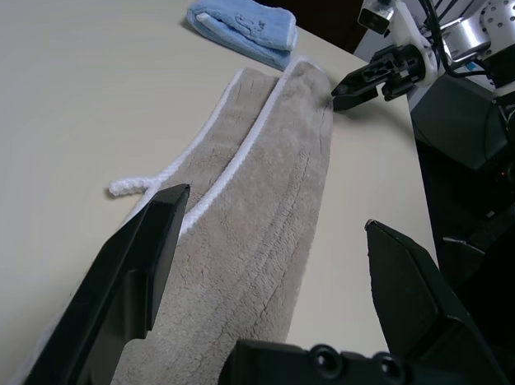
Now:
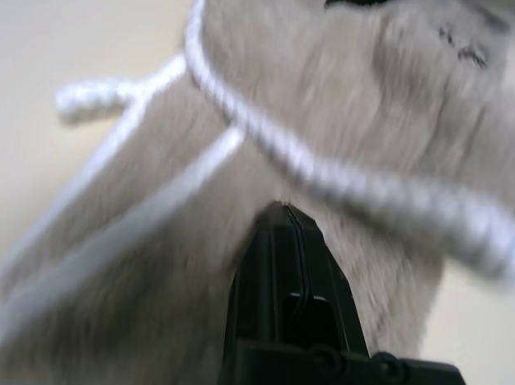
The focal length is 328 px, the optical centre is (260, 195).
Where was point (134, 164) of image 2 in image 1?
hidden
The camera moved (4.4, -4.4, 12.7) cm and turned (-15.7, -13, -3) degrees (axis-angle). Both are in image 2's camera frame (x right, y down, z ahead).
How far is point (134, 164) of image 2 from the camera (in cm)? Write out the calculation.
Match in image 1: hidden, so can't triangulate
Depth by eye: about 17.1 cm
